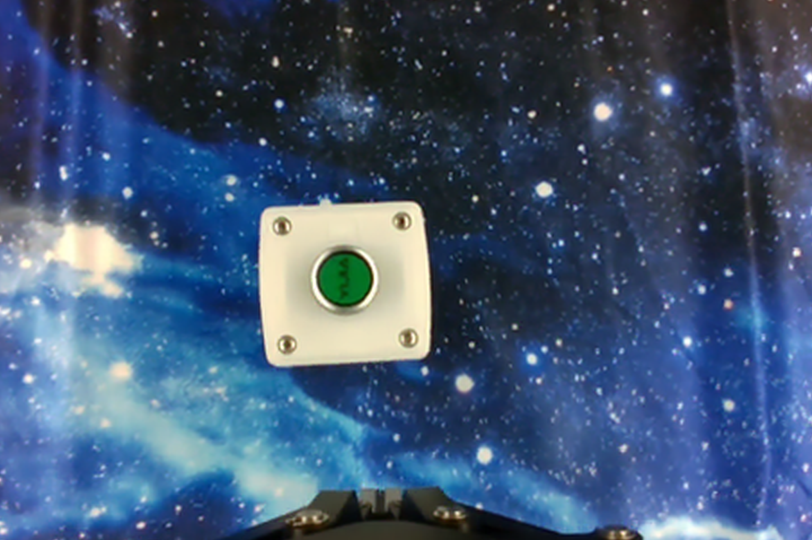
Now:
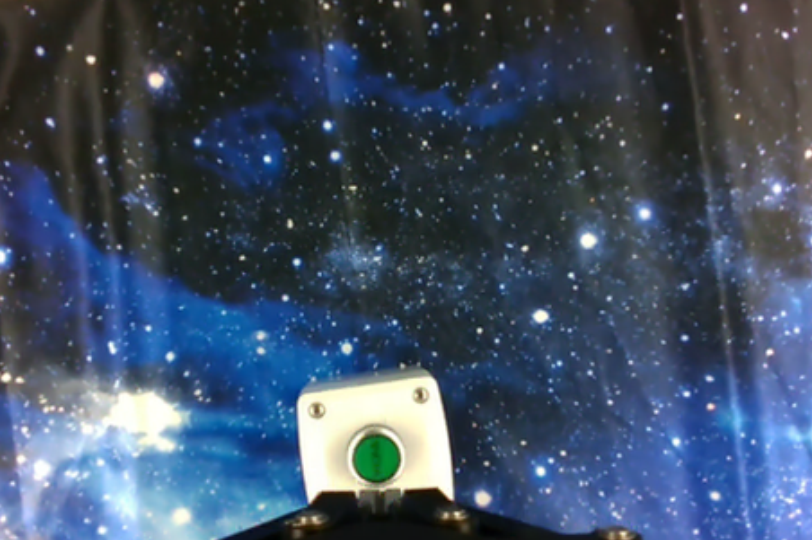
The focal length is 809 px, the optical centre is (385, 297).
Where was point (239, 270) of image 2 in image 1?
[215, 106]
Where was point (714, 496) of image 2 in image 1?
[727, 405]
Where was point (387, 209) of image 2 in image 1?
[384, 57]
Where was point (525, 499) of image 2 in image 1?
[512, 387]
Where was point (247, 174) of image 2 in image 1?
[233, 4]
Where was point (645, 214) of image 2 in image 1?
[667, 90]
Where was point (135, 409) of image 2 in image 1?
[81, 246]
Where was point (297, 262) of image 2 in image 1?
[279, 105]
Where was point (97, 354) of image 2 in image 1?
[47, 180]
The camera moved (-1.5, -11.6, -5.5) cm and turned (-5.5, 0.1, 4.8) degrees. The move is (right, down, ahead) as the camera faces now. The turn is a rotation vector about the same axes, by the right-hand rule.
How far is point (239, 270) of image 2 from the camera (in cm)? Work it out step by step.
Match in image 1: (215, 106)
Lens distortion: small
Corrected for the turn = (215, 106) rotated by (5.5, -0.1, -4.8) degrees = (190, 37)
Shift in y = 37 − 270 = -233 px
Pixels from centre = 37 − 297 = -260 px
Depth = (focal length × move down − pixels from centre × move ahead) / shift = (809 × (-11.6) − (-260) × (-5.5)) / (-233) = (-9384.4 − 1430) / (-233) = -10814.4 / (-233) = 46.4 cm
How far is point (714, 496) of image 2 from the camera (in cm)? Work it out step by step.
Match in image 1: (727, 405)
Lens distortion: small
Corrected for the turn = (727, 405) rotated by (5.5, -0.1, -4.8) degrees = (728, 298)
Shift in y = 298 − 496 = -198 px
Pixels from centre = 298 − 297 = 1 px
Depth = (focal length × move down − pixels from centre × move ahead) / shift = (809 × (-11.6) − 1 × (-5.5)) / (-198) = (-9384.4 − (-5.5)) / (-198) = -9378.9 / (-198) = 47.4 cm
